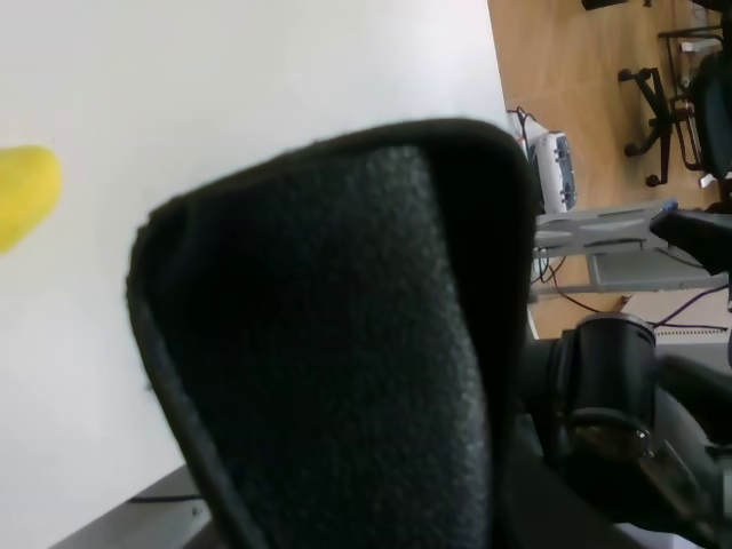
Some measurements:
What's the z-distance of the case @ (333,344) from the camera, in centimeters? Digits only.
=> 6.9
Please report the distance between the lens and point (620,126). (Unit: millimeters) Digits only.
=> 3598
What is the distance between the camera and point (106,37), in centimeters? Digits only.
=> 41.3
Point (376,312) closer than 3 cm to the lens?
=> no
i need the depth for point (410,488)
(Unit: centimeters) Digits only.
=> 7.2
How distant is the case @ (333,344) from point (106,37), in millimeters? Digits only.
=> 404
